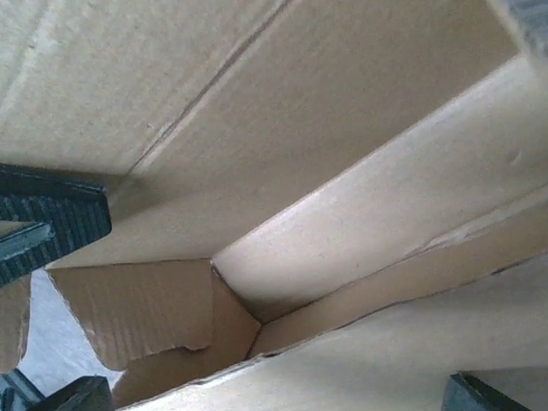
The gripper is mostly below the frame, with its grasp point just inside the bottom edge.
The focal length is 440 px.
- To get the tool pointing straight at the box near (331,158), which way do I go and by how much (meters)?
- 0.019 metres to the right, 0.034 metres up
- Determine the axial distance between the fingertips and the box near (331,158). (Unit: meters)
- 0.081 metres
